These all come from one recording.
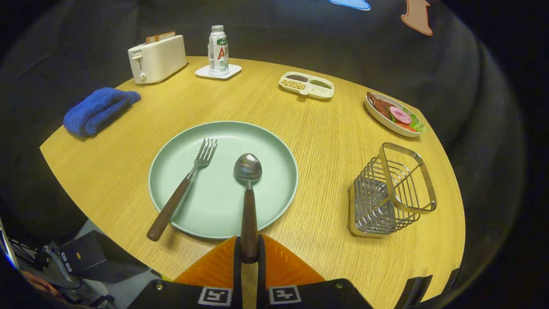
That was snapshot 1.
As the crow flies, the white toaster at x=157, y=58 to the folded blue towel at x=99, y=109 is 265 mm.
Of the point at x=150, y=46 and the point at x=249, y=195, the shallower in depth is the point at x=249, y=195.
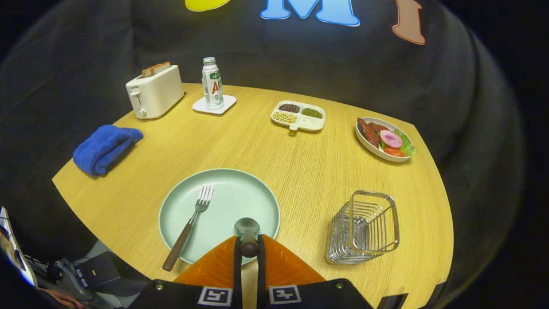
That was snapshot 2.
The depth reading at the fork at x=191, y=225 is 248 mm.
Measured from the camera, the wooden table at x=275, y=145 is 453 mm away.
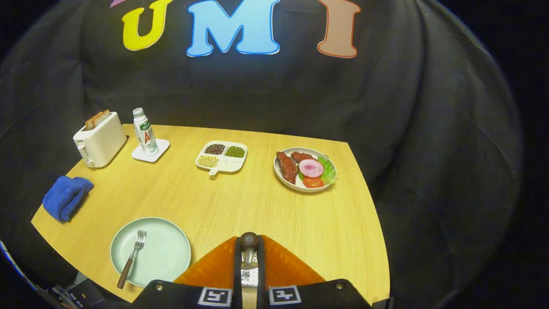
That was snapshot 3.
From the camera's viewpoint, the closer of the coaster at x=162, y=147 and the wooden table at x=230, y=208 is the wooden table.
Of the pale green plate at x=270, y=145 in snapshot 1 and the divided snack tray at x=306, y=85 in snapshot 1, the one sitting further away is the divided snack tray.
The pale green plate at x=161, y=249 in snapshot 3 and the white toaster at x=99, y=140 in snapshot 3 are 501 mm apart.
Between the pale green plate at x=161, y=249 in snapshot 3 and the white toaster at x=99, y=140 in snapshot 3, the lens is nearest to the pale green plate.
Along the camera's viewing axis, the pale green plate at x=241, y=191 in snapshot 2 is 333 mm out.
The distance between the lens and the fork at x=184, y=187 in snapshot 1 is 202 mm.
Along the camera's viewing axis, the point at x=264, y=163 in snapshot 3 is 602 mm out.
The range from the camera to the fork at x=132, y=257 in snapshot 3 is 249 mm.
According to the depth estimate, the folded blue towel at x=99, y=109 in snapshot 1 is 268 mm from the camera.
